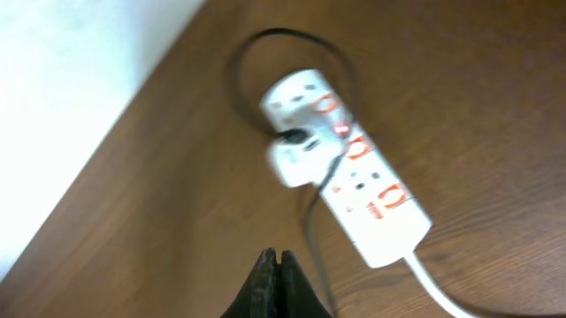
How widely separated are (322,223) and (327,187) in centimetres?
5.2

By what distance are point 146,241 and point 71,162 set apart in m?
0.221

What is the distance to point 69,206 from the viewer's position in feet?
1.886

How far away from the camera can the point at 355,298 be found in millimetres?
297

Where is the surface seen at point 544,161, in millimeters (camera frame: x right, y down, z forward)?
(208, 2, 225)

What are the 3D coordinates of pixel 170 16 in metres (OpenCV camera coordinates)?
(-0.153, -0.197, 0.397)

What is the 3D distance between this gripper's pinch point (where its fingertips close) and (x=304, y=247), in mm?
241

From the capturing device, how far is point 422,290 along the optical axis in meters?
0.267

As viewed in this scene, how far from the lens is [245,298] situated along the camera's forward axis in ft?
0.202

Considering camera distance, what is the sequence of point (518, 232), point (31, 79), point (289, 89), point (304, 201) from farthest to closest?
point (31, 79) → point (304, 201) → point (289, 89) → point (518, 232)

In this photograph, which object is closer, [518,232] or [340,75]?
[518,232]

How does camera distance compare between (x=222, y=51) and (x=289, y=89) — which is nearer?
(x=289, y=89)

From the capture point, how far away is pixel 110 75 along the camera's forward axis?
42.1 centimetres

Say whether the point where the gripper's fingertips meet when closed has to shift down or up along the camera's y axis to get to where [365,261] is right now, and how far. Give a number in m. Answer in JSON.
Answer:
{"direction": "down", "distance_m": 0.070}

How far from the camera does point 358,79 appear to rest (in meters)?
0.295

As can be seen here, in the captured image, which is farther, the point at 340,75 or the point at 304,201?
the point at 304,201

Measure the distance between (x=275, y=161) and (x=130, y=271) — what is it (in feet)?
1.212

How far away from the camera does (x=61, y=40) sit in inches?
13.56

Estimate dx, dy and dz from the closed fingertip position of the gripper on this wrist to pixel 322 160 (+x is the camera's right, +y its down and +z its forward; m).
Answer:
(0.039, -0.033, 0.170)

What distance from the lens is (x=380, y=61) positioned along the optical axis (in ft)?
0.935

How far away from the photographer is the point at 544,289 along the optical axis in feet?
0.739

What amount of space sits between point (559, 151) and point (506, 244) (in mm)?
83

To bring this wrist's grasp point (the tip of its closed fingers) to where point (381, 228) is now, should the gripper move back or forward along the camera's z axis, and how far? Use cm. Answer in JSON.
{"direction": "forward", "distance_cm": 16.5}

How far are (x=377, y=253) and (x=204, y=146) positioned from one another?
0.845ft

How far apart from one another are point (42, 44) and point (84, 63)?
50mm

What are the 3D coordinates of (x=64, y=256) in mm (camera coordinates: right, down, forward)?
(-444, 203, 584)

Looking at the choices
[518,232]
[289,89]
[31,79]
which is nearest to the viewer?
[518,232]
